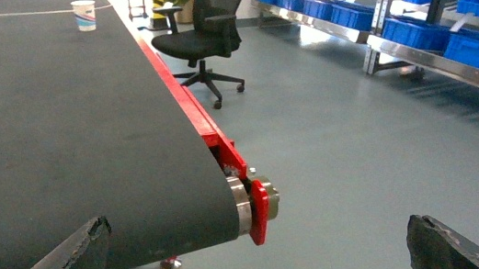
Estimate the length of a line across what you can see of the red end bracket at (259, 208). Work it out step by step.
Physical span ≈ 9.1 cm
Edges: (259, 180), (259, 244)
Span in the image = 244 − 180 = 64 px
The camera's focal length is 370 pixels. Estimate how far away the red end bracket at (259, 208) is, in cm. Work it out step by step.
Distance = focal length × physical span / span in the image = 370 × 9.1 / 64 = 52.6 cm
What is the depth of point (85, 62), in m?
0.936
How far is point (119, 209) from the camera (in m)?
0.451
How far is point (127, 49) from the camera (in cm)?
104.0
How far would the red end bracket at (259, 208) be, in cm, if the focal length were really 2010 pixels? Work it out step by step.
Distance = focal length × physical span / span in the image = 2010 × 9.1 / 64 = 285.8 cm
